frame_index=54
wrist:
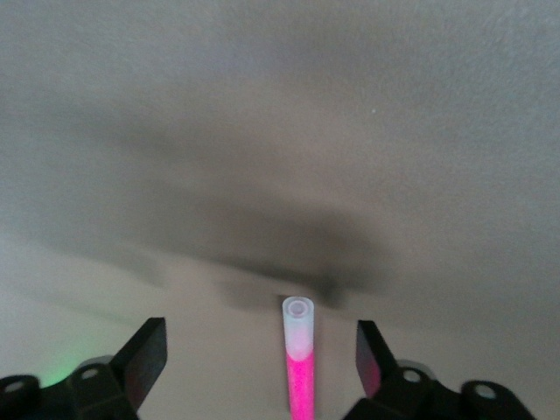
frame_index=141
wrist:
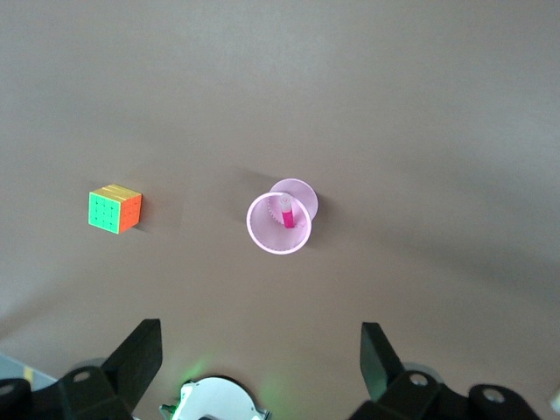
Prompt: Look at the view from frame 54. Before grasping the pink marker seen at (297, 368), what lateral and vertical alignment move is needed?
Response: Correction is 19 millimetres right and 30 millimetres down.

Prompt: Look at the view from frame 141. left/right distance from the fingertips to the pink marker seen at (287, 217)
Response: Probably 17 millimetres right.

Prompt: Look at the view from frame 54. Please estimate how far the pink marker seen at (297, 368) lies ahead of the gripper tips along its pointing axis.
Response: 30 millimetres in the pointing direction.

